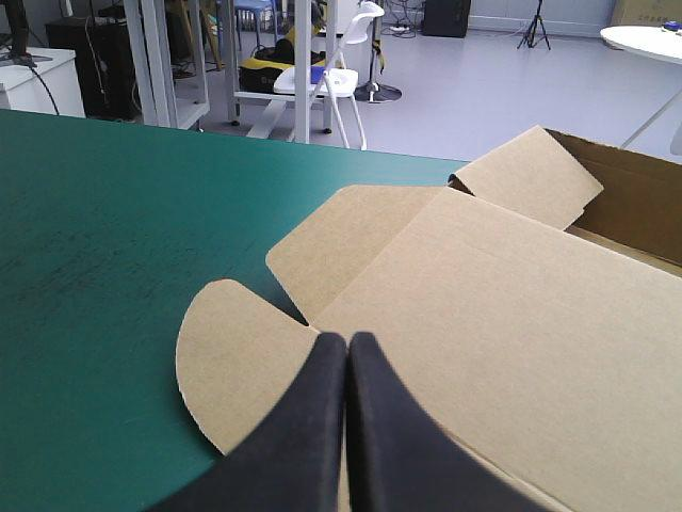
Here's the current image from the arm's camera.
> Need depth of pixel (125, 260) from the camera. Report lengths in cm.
51.3 centimetres
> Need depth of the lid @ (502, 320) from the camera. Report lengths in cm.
37.2 centimetres
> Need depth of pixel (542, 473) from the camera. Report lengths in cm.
30.1 centimetres
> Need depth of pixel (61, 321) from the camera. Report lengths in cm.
43.3 centimetres
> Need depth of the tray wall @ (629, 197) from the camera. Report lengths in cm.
56.3 centimetres
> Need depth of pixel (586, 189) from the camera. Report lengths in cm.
55.4 centimetres
